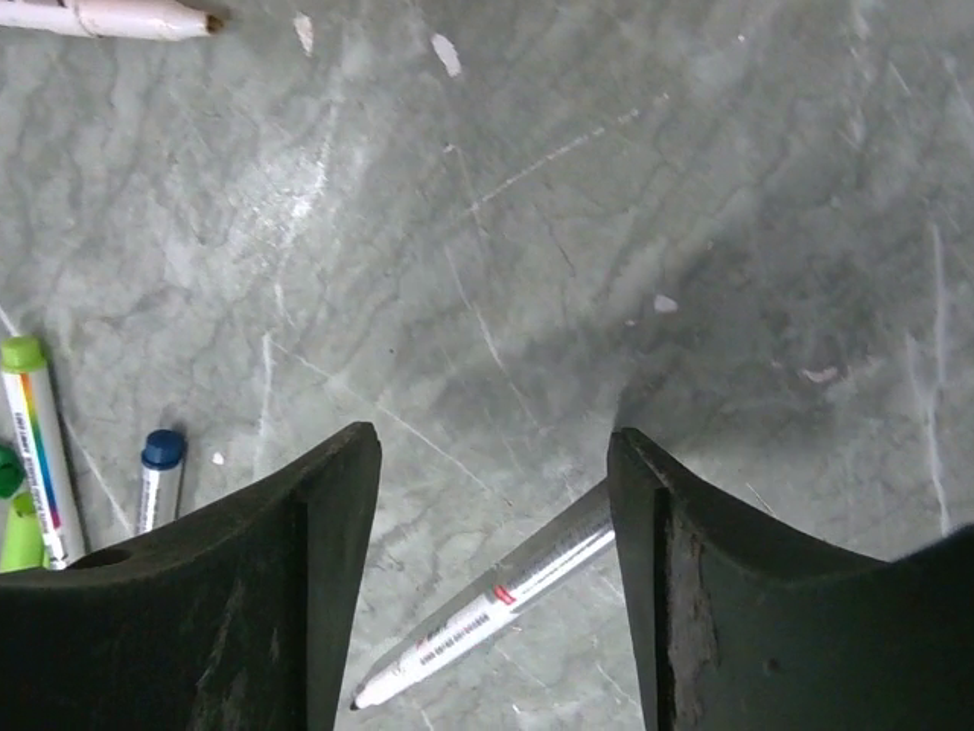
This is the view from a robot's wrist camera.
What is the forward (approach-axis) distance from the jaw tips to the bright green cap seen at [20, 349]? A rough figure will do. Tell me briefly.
Looks like 39 mm.

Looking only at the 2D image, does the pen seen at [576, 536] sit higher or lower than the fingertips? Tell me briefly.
The pen seen at [576, 536] is lower in the 2D image.

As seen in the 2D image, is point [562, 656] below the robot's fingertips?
Yes.

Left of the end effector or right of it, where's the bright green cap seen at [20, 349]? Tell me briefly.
From what I can see, left.

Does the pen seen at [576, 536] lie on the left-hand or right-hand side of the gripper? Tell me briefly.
Hmm, right.

